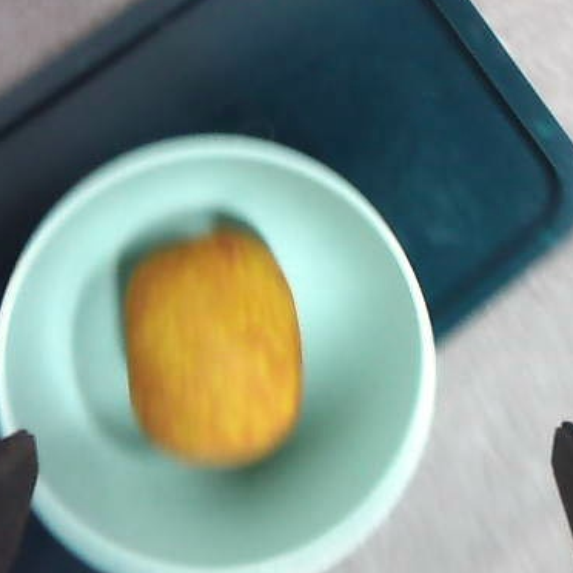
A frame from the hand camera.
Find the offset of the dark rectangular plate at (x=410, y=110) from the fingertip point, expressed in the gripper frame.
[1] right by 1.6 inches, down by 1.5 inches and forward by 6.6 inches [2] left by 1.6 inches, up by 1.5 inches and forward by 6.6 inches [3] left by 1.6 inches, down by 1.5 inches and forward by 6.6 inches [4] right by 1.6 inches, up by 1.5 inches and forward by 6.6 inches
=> [4] right by 1.6 inches, up by 1.5 inches and forward by 6.6 inches
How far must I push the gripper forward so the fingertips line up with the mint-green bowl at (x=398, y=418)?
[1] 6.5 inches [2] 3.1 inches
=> [2] 3.1 inches
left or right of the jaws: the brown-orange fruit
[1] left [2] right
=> [1] left
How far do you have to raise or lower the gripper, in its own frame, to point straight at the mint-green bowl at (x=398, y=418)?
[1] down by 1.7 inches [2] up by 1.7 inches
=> [1] down by 1.7 inches
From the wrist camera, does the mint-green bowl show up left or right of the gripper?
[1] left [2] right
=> [2] right
